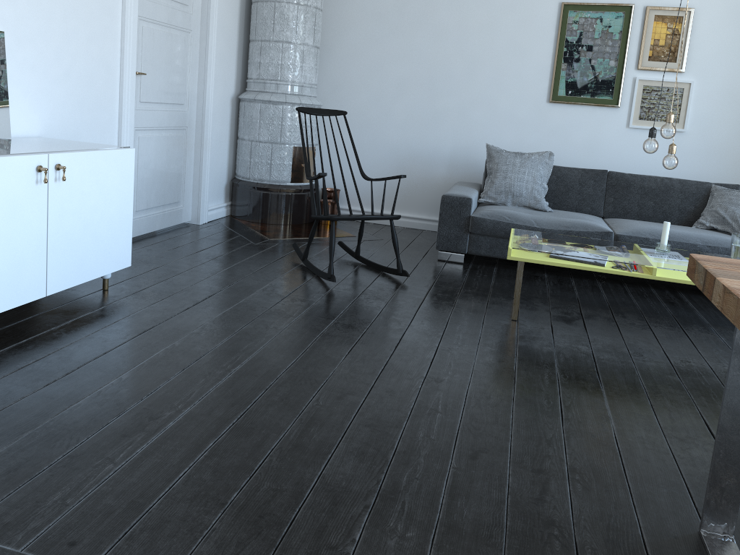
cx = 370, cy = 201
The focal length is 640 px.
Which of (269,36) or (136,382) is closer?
(136,382)

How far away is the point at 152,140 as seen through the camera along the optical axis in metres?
4.42

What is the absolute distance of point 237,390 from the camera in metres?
2.27

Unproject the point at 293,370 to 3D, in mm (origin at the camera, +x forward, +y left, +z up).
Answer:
(2479, 297, -657)

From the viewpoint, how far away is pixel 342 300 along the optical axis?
343 cm

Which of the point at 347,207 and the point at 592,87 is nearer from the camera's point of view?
the point at 592,87

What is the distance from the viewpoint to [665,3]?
5037 millimetres

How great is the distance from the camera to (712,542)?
1.63 m

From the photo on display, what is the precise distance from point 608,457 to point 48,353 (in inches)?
80.5

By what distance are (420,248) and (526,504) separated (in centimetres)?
319

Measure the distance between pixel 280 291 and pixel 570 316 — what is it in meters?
1.60

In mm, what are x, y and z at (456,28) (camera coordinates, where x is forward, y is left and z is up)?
(5453, -740, 1483)

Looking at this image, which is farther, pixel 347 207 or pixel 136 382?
pixel 347 207

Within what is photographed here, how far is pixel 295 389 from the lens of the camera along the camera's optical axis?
2.31m

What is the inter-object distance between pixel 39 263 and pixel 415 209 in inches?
140

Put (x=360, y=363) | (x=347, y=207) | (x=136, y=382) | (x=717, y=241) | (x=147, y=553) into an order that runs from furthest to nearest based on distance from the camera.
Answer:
(x=347, y=207)
(x=717, y=241)
(x=360, y=363)
(x=136, y=382)
(x=147, y=553)

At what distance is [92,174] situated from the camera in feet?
9.57

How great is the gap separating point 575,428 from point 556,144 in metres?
3.51

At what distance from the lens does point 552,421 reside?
7.37ft

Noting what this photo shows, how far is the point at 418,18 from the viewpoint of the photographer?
5.52 meters

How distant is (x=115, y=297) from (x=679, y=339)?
287 centimetres

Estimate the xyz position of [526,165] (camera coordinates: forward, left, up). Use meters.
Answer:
(4.84, -1.19, 0.28)

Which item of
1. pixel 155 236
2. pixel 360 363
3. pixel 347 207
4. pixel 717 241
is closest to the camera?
pixel 360 363
